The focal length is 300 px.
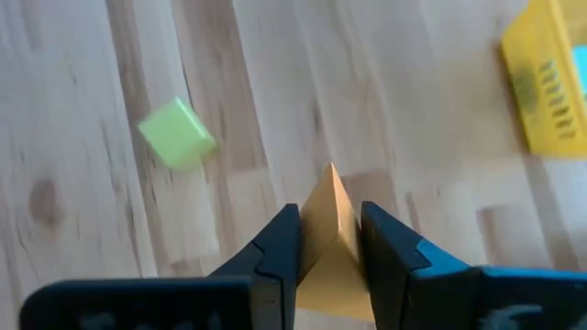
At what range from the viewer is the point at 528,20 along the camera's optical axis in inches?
7.26

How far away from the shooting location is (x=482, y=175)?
211mm

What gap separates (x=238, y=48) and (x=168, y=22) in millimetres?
54

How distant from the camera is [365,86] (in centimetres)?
21.3

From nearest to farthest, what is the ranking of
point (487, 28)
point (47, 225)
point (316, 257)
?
point (316, 257) < point (47, 225) < point (487, 28)

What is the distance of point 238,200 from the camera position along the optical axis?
0.204m

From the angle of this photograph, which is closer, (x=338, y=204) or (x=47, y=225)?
(x=338, y=204)

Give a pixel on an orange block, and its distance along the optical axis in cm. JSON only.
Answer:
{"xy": [328, 266], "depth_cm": 8.2}

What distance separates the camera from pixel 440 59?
0.217 m

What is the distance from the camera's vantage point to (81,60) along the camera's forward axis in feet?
0.682

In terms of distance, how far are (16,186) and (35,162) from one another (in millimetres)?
19

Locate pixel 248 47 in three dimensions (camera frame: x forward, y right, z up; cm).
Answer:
(21.3, -3.6, 8.5)

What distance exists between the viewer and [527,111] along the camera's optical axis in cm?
20.5

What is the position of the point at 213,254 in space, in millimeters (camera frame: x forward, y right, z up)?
(200, -58, -59)

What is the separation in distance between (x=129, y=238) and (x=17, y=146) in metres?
0.100

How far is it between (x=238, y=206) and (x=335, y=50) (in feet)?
0.427

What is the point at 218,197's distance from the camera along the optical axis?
0.667 feet

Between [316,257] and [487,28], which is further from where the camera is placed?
[487,28]
